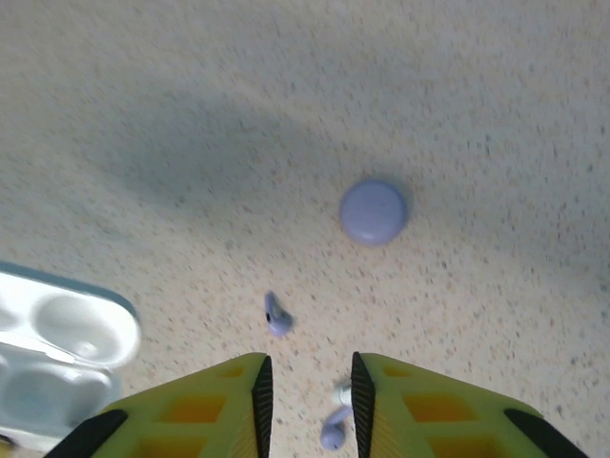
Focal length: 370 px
The round purple disc @ column 374, row 207: how wide?
1: 8.7 centimetres
2: 4.8 centimetres
Answer:
2
Which has the larger distance to the camera, the case @ column 69, row 331 or the round purple disc @ column 374, row 207?
1: the round purple disc
2: the case
Answer:
1
camera to the earbud @ column 278, row 320 distance pls
1: 27.4 centimetres
2: 14.7 centimetres
Answer:
1
For the log: distance between the earbud @ column 278, row 320 and the case @ column 69, row 331?
1: 17.7 centimetres
2: 26.1 centimetres
Answer:
1
